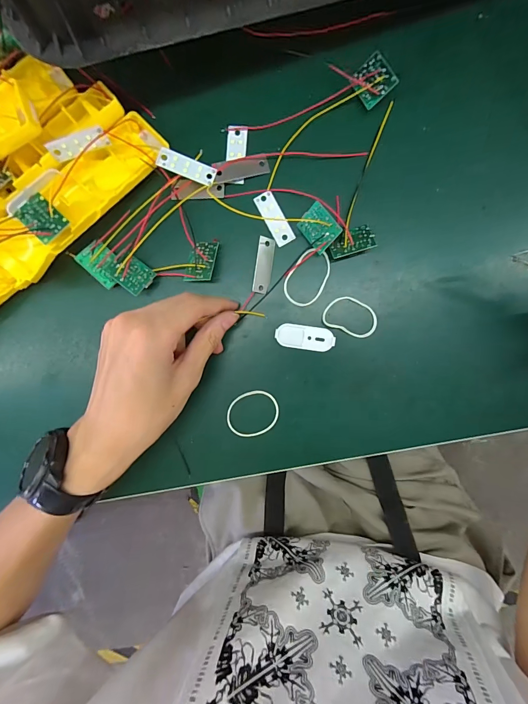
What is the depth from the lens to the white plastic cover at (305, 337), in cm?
28.6
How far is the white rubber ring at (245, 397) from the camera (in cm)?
29.3
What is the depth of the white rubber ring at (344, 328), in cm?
28.4
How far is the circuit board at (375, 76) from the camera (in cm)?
26.2
